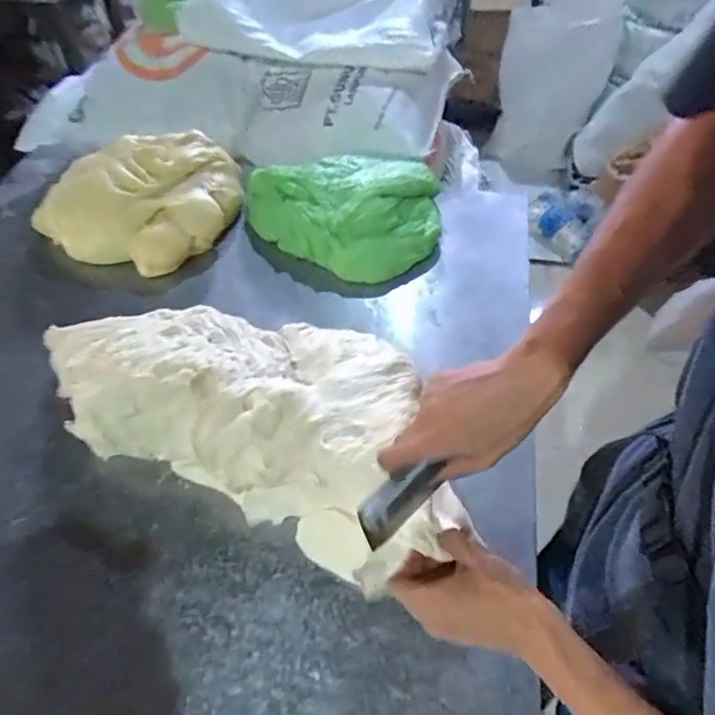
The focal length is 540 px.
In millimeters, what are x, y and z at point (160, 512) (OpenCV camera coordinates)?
(-200, 158, 552)

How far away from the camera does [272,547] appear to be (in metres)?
0.530

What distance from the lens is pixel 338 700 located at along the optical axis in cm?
45.5

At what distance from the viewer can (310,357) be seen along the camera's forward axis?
604 mm

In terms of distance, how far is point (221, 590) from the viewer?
0.504m

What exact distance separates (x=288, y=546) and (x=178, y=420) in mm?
163

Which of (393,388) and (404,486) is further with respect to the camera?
(393,388)

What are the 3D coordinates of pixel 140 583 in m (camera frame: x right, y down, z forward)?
(-0.202, 0.211, 0.505)

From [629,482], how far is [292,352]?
1.180ft

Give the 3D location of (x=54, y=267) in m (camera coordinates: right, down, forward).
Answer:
(-0.428, -0.128, 0.767)

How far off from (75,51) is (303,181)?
153.0 centimetres

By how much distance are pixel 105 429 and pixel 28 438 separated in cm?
13.0

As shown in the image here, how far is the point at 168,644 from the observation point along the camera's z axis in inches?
18.62

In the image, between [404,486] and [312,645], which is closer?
[404,486]

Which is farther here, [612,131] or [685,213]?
[612,131]

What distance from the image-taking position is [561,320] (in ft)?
1.315

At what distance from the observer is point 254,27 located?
0.942 metres

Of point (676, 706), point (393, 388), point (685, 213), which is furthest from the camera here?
point (393, 388)

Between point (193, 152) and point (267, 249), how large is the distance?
0.611 ft

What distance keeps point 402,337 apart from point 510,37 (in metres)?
1.823

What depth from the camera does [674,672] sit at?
32.3 cm

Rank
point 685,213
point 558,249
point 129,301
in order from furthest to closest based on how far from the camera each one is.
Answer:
1. point 558,249
2. point 129,301
3. point 685,213

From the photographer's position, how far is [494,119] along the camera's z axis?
221.7 cm
